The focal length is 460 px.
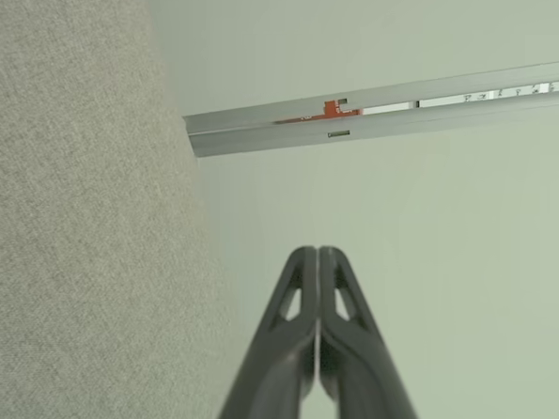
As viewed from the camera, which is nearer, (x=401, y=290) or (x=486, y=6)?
(x=486, y=6)

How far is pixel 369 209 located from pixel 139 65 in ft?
1.780

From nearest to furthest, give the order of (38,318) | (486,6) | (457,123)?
(38,318) < (486,6) < (457,123)

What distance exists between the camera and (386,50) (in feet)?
2.213

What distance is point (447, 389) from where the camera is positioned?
3.292 ft

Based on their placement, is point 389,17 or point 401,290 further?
point 401,290

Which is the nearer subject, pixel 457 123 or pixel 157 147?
pixel 157 147

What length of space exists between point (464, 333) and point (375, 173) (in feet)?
1.365

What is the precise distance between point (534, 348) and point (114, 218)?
948 millimetres

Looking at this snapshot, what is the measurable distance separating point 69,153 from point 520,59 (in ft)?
2.127

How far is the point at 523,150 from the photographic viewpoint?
0.720 metres

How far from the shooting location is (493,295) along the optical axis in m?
0.861

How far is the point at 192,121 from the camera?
0.761 meters

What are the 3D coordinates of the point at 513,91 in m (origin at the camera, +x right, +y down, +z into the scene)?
(0.351, -0.178, 0.679)

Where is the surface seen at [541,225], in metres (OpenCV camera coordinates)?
(0.459, 0.028, 0.778)

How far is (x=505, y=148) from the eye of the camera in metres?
0.722

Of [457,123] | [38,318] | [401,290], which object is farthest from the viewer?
[401,290]

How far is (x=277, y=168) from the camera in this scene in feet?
2.567

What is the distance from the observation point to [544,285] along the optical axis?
2.750ft

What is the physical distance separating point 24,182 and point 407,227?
0.693 metres

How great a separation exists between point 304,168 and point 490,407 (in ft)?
2.419

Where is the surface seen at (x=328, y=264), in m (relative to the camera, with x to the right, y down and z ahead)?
(0.010, 0.011, 0.094)

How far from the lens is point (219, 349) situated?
0.410 m
